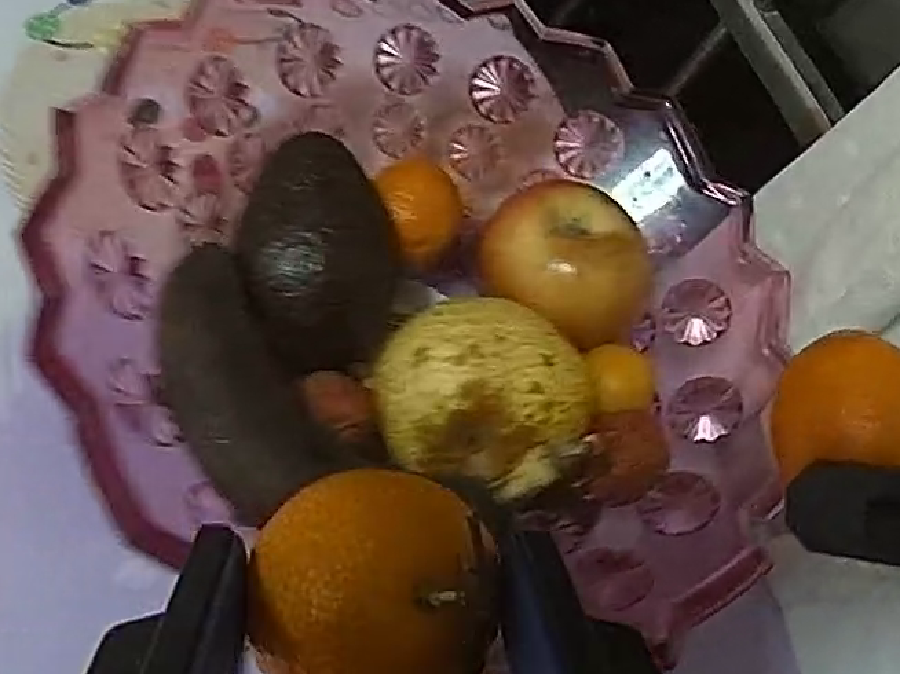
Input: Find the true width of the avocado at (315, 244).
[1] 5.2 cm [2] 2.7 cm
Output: 1
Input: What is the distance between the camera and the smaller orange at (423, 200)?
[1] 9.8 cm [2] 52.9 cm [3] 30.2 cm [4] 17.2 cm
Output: 3
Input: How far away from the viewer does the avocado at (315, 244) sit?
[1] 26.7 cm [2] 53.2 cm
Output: 1
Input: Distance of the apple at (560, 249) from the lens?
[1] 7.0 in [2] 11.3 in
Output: 2
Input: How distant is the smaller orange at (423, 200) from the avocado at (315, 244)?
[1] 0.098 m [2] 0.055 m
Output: 2
